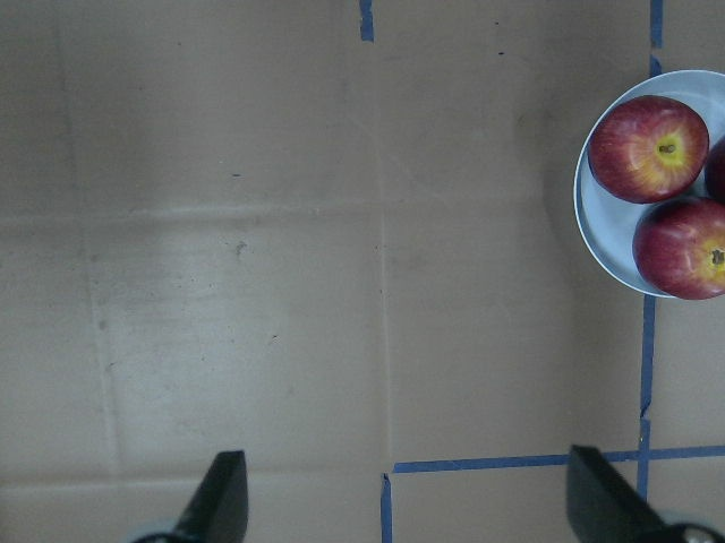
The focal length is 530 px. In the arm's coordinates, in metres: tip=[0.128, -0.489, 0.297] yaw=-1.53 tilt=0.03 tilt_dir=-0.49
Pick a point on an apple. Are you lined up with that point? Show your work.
Apple: at (650, 144)
Where the gripper would land: (376, 313)
Gap right in the image ≈ 0.193 m
Gap up in the image ≈ 0.127 m
Image right, in the arm's axes = (cos(yaw), sin(yaw)) = (cos(-1.53), sin(-1.53)) = (0.041, -0.999)
Image up, in the arm's axes = (-sin(yaw), cos(yaw)) = (0.999, 0.041)
Move = gap right * image right + gap up * image up = 0.193 * (0.041, -0.999) + 0.127 * (0.999, 0.041) = (0.135, -0.188) m
Goal = tip + move = (0.128, -0.489) + (0.135, -0.188) = (0.263, -0.677) m
Distance to move = sqrt(0.135^2 + (-0.188)^2) = 0.231 m
Lined up (within 0.02 m)? 0.231 >= 0.02, so no
